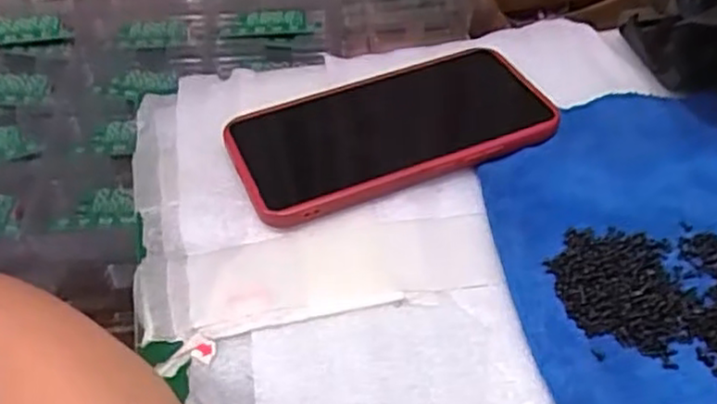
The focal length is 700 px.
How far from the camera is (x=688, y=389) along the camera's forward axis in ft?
0.904

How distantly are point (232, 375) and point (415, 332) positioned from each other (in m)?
0.079

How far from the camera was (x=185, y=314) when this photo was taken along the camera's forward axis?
0.306 meters

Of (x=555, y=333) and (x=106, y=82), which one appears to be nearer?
(x=555, y=333)

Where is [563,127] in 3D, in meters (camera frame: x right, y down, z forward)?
(0.108, -0.039, 0.370)

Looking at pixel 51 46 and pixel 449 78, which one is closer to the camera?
pixel 449 78

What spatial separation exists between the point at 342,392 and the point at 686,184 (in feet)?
0.649

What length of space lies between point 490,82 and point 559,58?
64 millimetres

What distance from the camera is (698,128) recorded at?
368mm

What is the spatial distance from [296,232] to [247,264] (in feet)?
0.090

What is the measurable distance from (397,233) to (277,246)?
57 mm

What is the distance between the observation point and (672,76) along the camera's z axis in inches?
15.30

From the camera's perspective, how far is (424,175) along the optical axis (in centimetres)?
34.6

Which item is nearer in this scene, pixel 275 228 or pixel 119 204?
pixel 275 228

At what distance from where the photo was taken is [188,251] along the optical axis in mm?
332

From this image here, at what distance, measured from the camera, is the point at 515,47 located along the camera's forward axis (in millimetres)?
424

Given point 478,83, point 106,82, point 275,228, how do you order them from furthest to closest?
point 106,82, point 478,83, point 275,228

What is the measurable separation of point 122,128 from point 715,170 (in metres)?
0.622

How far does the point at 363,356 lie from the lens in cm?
29.2

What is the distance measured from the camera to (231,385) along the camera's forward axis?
286 mm

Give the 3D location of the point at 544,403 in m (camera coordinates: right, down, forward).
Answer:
(0.073, 0.079, 0.277)

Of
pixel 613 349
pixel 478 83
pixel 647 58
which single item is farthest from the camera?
pixel 647 58

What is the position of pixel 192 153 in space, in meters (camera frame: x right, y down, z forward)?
(-0.088, -0.026, 0.371)
